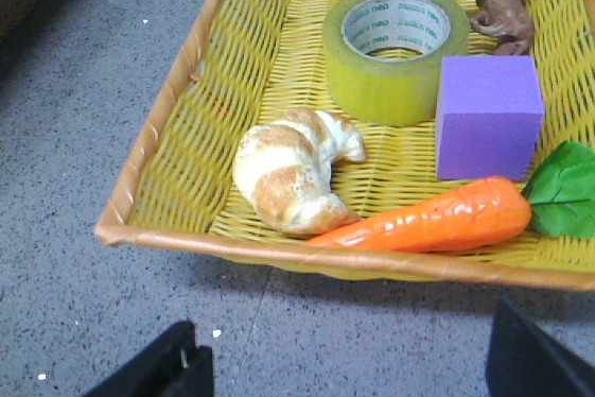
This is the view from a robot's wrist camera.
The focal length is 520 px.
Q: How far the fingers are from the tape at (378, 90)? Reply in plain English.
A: From the end effector fingertips to the tape at (378, 90) it is 0.287m.
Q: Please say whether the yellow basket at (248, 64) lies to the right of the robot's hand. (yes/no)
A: no
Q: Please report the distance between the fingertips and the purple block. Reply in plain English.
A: Straight-line range from the fingertips to the purple block: 0.241m.
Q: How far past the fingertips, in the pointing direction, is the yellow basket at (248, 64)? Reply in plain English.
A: Measured along the approach axis, the fingertips are short of the yellow basket at (248, 64) by 0.340m.
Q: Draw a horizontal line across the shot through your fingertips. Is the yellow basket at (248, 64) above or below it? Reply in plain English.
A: The yellow basket at (248, 64) appears above the fingertips in the shot.
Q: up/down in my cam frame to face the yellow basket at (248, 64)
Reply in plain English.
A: Pointing the TCP at the yellow basket at (248, 64) means moving it in the image up.
